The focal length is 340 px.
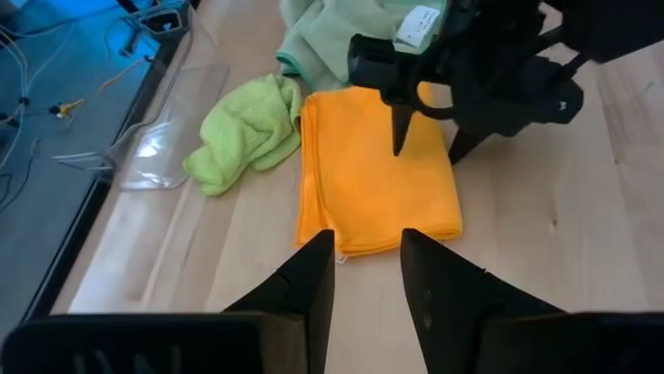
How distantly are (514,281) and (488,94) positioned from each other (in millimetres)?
154

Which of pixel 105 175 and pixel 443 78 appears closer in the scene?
pixel 443 78

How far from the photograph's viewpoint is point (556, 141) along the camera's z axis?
12.20 inches

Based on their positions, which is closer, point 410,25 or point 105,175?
point 410,25

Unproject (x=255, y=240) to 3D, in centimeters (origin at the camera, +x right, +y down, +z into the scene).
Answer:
(-8.9, 5.5, 37.5)

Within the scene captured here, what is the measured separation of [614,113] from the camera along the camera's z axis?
0.997 feet

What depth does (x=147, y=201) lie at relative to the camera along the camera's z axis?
46.7 centimetres

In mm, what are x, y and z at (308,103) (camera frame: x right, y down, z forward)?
(-32, -104, 401)

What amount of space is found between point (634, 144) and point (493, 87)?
177 millimetres

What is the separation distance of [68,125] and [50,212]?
0.21 meters

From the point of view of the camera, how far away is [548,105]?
0.686 feet

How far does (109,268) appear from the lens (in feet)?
1.42

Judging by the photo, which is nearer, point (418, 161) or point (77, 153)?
point (418, 161)

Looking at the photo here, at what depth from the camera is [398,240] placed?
303 mm

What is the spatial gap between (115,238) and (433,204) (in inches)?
16.53

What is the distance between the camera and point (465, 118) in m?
0.23

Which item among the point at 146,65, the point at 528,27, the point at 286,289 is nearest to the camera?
the point at 286,289

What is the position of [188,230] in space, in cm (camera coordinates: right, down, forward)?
(-18.3, 4.9, 41.7)

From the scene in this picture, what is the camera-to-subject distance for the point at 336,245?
0.31 metres

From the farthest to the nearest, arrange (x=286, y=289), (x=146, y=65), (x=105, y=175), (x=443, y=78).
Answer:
(x=146, y=65) > (x=105, y=175) > (x=443, y=78) > (x=286, y=289)

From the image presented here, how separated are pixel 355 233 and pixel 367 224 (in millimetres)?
14

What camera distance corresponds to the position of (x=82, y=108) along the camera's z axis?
647 millimetres

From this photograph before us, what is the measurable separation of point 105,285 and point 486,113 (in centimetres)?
47.2
